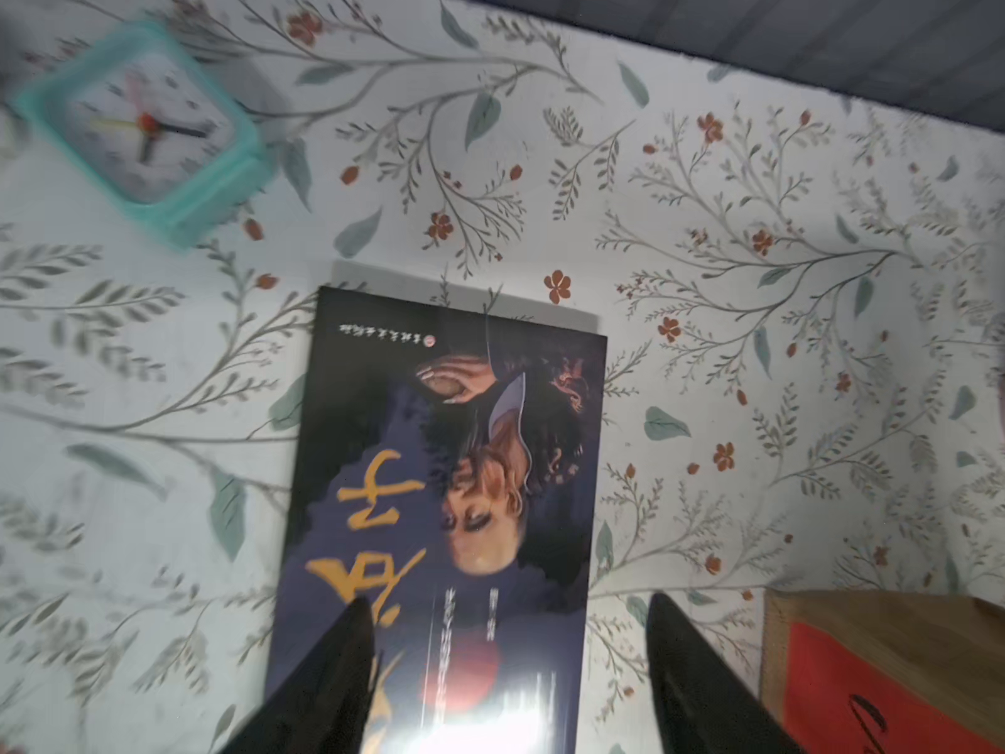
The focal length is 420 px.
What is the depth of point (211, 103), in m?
0.173
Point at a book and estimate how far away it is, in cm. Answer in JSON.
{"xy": [441, 516], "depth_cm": 20.1}
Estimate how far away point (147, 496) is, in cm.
18.3
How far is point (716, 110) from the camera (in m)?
0.271
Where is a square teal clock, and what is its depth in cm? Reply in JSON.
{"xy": [161, 139], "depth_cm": 16.7}
